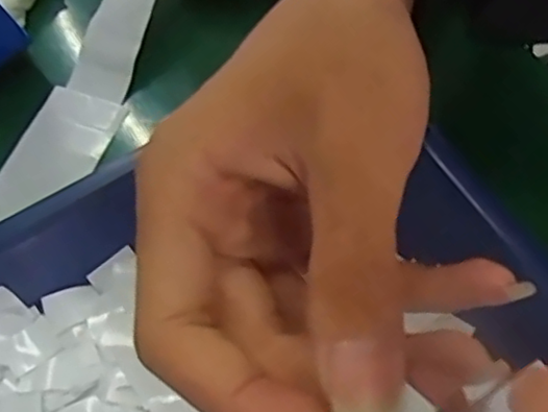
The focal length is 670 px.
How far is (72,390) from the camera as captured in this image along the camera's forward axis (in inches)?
9.47

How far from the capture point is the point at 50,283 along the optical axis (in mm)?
256

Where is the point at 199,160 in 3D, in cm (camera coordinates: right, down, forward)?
(-1.7, -1.1, 15.4)

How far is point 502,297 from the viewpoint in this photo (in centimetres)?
17.3

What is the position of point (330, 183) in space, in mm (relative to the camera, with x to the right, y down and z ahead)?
(12, -5, 148)

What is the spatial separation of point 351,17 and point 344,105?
0.097 ft

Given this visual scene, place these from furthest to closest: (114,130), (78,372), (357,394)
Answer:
(114,130), (78,372), (357,394)

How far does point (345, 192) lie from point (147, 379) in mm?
128

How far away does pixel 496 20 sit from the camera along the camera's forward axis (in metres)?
0.21

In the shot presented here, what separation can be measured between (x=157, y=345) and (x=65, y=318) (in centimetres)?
11.6

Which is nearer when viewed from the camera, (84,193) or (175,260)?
(175,260)

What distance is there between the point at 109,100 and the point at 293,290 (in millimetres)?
166

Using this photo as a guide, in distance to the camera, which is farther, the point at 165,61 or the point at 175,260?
the point at 165,61

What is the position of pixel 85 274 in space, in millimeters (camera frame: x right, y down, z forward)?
(-73, 27, 260)

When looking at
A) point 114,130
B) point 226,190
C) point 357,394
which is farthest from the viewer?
point 114,130

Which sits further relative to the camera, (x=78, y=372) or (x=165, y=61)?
(x=165, y=61)

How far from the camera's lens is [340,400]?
0.13m

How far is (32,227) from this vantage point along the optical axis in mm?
248

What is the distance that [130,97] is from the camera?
31.3 centimetres

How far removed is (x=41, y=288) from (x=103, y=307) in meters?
0.03

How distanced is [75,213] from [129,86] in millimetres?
86

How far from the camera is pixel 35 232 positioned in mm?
249

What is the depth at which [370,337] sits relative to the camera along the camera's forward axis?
138 mm
